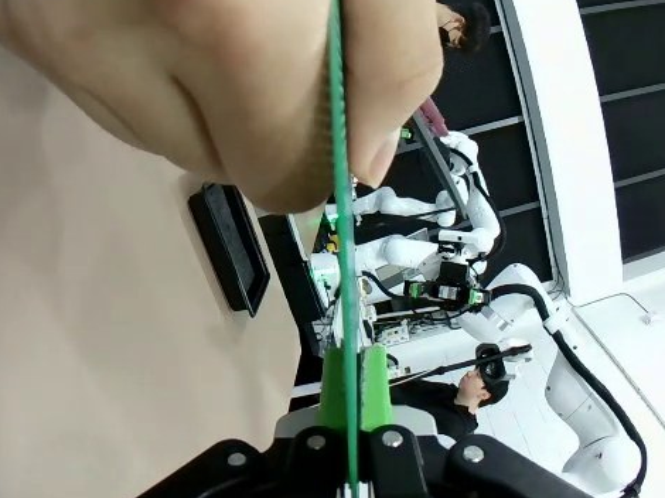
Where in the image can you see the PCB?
(343, 174)

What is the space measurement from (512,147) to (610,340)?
6.435ft

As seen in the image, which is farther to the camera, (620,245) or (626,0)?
(620,245)

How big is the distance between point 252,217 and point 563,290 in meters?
4.67

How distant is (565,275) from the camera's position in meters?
4.66

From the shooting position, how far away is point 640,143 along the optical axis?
429.3cm

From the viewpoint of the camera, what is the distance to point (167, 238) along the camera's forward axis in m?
0.55

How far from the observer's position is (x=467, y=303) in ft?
2.95

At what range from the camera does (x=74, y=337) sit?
1.127 ft

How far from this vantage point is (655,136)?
4265 mm

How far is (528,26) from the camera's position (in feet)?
12.80

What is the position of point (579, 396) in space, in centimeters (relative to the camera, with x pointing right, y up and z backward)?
(46.4, -28.3, -86.6)

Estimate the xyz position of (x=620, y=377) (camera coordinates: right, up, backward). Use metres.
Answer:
(2.211, -1.005, -3.443)

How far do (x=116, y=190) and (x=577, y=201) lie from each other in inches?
182.14

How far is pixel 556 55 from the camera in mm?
3967

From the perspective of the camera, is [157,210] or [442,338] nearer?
[157,210]

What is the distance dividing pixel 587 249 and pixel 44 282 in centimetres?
492.1

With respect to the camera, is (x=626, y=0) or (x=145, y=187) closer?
(x=145, y=187)
